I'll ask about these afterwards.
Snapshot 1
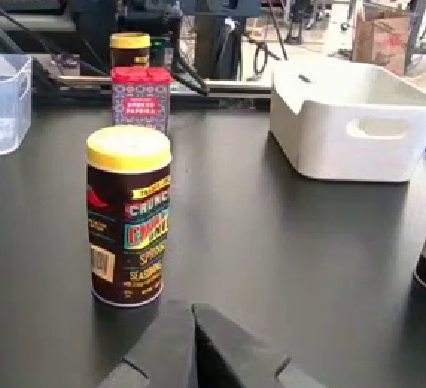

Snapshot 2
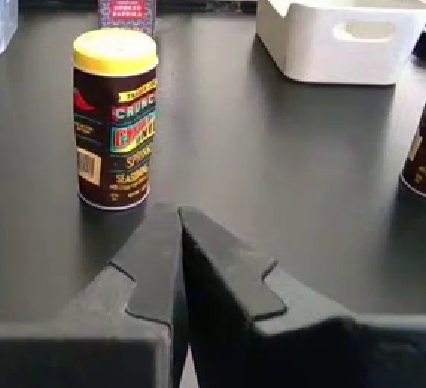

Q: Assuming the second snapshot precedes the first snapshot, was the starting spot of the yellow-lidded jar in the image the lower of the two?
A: no
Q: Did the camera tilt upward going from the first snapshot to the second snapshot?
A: no
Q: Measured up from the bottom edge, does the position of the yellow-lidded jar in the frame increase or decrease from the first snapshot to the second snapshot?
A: increase
